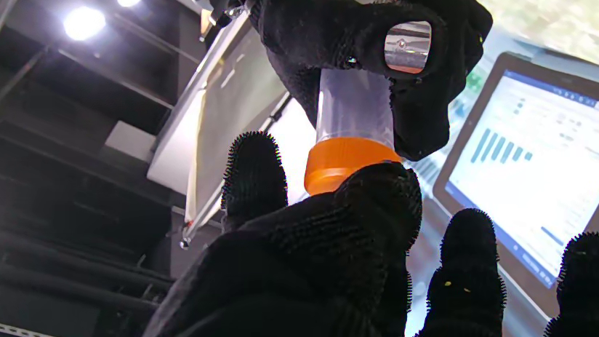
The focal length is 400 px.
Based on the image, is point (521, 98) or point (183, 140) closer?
point (521, 98)

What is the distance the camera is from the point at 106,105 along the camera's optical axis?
432.7cm

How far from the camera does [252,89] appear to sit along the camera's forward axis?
185.8 cm

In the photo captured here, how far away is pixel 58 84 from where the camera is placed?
4.22 metres

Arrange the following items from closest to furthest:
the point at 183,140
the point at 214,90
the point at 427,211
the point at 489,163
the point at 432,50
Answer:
the point at 432,50 → the point at 489,163 → the point at 427,211 → the point at 214,90 → the point at 183,140

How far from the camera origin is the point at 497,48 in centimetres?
88.9

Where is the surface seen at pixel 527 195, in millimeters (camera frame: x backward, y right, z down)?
(-679, 418, 49)

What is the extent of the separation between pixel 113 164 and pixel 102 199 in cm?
32.9

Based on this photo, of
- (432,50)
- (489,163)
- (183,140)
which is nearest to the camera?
(432,50)

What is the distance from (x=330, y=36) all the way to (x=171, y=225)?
3.83 m

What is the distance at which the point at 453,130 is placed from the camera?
0.90 metres

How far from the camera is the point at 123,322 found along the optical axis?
2727 millimetres

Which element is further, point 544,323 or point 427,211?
point 427,211

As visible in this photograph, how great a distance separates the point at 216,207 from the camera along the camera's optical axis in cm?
160.6

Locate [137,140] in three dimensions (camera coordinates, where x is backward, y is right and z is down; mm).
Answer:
(-4034, -1518, -256)

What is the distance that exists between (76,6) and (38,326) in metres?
3.45

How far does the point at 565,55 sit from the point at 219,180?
1.25 m

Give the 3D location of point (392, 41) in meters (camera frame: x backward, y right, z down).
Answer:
(-0.131, 0.031, -0.042)

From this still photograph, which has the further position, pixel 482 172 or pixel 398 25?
pixel 482 172

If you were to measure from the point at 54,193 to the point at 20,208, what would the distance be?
24.8cm

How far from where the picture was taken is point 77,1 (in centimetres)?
457.2

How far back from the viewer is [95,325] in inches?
101.02

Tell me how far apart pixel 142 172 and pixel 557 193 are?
3671 mm
